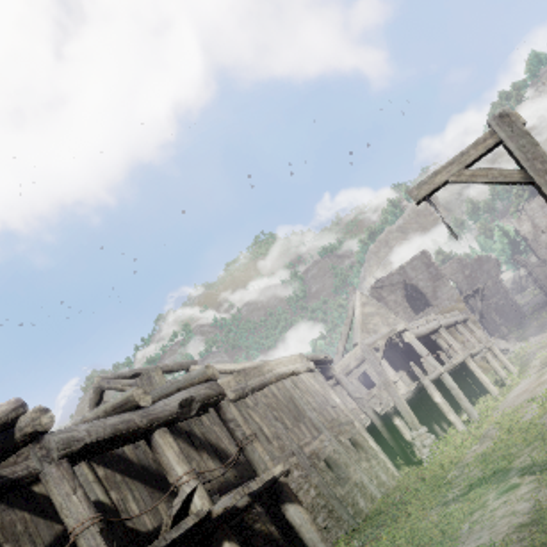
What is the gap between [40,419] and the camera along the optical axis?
8.64 meters

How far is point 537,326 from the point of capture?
174 feet

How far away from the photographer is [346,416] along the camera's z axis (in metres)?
20.9

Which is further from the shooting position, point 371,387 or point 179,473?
point 371,387

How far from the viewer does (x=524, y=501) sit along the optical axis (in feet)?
28.3

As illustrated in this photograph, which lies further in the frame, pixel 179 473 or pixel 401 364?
pixel 401 364

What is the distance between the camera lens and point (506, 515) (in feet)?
27.9

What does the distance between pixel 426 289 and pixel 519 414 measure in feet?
101

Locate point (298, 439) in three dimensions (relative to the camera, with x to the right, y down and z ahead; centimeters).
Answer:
(82, 528, 1754)

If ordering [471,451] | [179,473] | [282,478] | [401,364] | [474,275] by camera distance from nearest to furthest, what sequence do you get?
1. [179,473]
2. [282,478]
3. [471,451]
4. [401,364]
5. [474,275]

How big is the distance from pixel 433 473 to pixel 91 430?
11.2 meters

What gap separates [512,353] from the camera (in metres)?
47.0

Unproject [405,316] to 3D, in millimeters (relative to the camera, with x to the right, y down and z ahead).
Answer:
(11133, 3794, 47239)

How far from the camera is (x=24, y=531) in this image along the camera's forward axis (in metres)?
9.56

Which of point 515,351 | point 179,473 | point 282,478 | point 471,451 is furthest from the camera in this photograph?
point 515,351

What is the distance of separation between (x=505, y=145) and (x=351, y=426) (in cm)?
1561

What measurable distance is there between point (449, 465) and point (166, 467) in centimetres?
925

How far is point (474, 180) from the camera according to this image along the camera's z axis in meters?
6.99

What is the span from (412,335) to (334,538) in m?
13.5

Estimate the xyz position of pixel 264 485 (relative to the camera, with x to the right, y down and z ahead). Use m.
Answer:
(-0.16, 4.28, 11.09)

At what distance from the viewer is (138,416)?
10067 millimetres

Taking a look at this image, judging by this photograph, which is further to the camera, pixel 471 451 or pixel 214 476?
pixel 471 451

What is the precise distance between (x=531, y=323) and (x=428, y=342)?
29.0m
